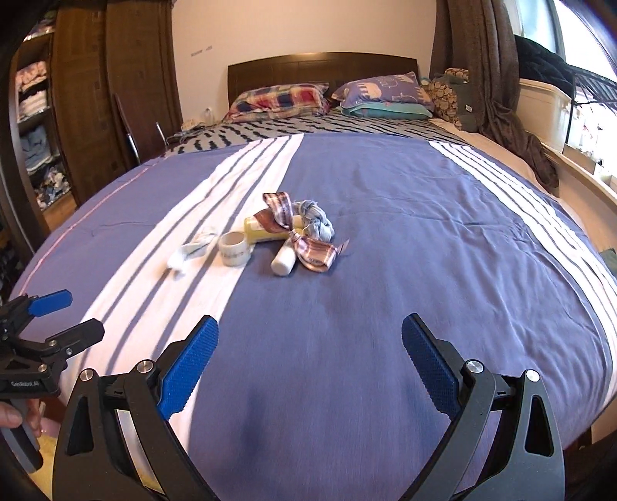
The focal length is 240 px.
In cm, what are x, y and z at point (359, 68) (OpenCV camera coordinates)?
(38.1, -135.2, 131.3)

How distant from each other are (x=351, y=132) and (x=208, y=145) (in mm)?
609

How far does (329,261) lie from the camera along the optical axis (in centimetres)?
21.7

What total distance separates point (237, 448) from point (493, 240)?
361 millimetres

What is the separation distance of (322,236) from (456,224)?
0.20 meters

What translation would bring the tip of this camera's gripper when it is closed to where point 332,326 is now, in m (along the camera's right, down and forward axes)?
(0.017, 0.018, 0.043)

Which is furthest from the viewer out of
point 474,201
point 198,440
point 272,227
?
point 474,201

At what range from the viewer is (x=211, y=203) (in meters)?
0.38

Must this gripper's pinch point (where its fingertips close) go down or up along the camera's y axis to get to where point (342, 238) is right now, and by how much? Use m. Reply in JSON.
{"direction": "up", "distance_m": 0.054}

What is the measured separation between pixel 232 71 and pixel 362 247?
1951 millimetres

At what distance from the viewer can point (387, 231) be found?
0.27 meters

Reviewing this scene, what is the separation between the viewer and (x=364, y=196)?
0.35 metres

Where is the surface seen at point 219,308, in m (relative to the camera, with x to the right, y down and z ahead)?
(-0.077, 0.047, 0.195)

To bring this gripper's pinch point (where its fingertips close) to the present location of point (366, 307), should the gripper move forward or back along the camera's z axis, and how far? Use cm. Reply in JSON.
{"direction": "forward", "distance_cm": 5.4}

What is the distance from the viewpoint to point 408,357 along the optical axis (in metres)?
0.14

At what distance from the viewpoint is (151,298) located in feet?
0.69

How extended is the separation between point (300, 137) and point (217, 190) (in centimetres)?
43.8

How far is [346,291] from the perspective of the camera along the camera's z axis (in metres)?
0.20

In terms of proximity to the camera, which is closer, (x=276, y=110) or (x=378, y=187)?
(x=378, y=187)

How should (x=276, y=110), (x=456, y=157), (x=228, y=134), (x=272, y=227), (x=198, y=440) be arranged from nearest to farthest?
1. (x=198, y=440)
2. (x=272, y=227)
3. (x=456, y=157)
4. (x=228, y=134)
5. (x=276, y=110)

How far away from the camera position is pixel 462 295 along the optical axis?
0.599 ft

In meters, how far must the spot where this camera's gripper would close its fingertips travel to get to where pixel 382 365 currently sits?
0.07

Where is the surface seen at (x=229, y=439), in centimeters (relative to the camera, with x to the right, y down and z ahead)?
(-5.0, 11.9, 11.1)

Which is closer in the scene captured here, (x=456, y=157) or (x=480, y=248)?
(x=480, y=248)

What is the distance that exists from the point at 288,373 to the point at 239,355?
1.52 inches

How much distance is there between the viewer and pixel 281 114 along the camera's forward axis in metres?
1.26

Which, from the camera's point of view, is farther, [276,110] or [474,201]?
[276,110]
